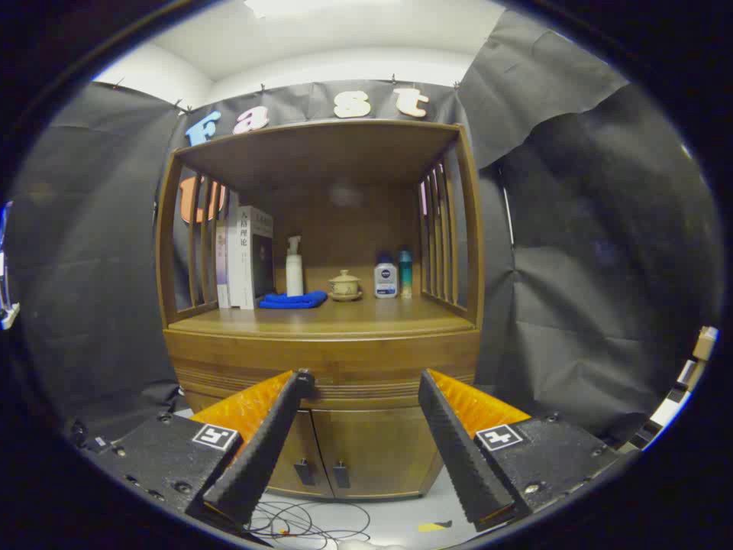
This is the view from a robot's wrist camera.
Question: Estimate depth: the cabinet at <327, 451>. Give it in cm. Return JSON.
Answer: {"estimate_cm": 31.8}

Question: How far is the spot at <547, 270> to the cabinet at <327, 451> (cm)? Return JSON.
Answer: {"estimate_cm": 87.4}

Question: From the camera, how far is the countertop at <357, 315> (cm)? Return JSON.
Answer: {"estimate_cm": 44.8}

